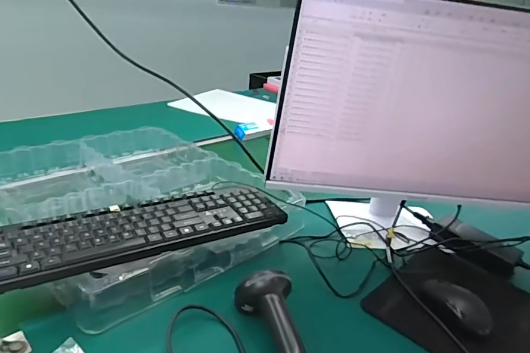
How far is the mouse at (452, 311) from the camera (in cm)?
60.4
